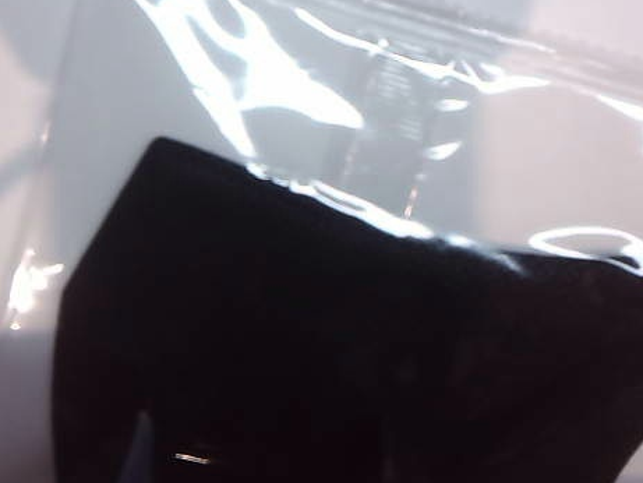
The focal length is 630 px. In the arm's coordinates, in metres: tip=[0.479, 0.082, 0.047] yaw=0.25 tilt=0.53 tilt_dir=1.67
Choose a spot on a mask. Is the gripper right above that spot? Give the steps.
Mask: pixel (381, 366)
Going straight down, the gripper lands at: (260, 422)
Offset right in the picture: about 0.019 m
Offset up in the picture: about 0.009 m
Picture right, in the arm's axes = (cos(yaw), sin(yaw)) = (cos(0.25), sin(0.25)) = (0.969, 0.247)
Picture up, in the arm's axes = (-sin(yaw), cos(yaw)) = (-0.247, 0.969)
Move = offset right * picture right + offset up * picture up = 0.019 * (0.969, 0.247) + 0.009 * (-0.247, 0.969) = (0.016, 0.013) m
Goal = tip + move = (0.479, 0.082) + (0.016, 0.013) = (0.495, 0.095) m
Distance to move = sqrt(0.016^2 + 0.013^2) = 0.021 m
Lined up (within 0.02 m)? 0.021 >= 0.02, so no
